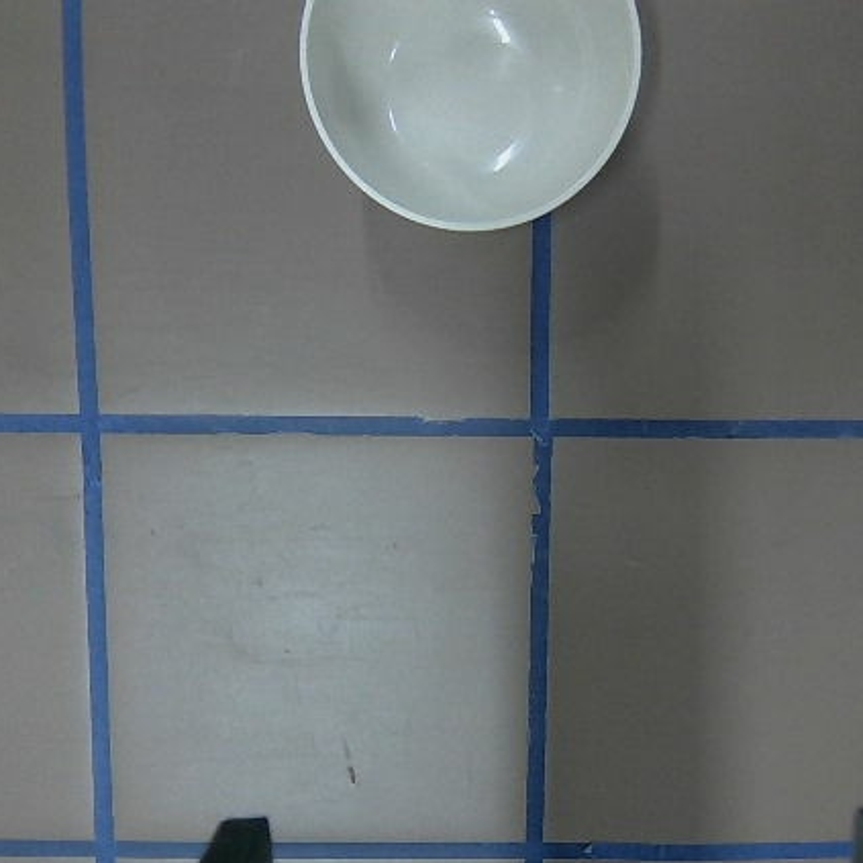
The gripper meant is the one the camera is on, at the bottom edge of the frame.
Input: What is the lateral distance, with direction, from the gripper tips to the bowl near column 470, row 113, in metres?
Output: 0.019 metres to the left
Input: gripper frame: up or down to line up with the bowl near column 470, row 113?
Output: up
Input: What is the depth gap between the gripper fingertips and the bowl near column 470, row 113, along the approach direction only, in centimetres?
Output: 35.1 centimetres
